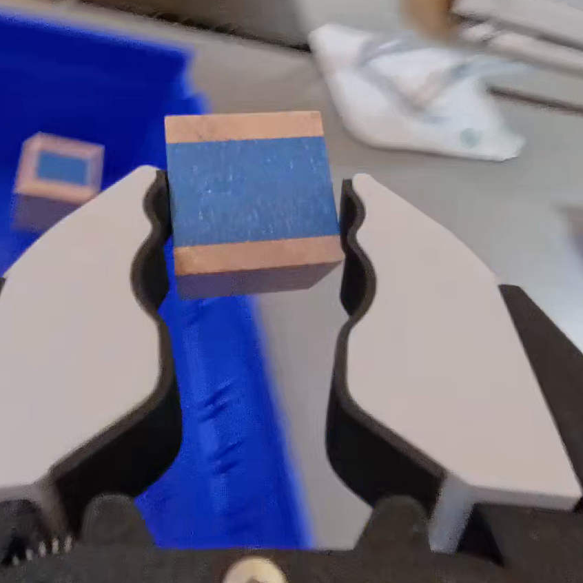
Subtracting the depth of the point at 151,420 from that of the point at 235,370 gives 171 millimeters.
Checking the point at 304,76 against the point at 479,18, the one with less depth is the point at 479,18.
In camera coordinates, the point at 56,53 has a depth of 275 millimeters.
Seen from the camera, the point at 563,461 lies at a depth of 71 millimeters.
Looking through the camera, the point at 113,306 is about 87 millimeters away.
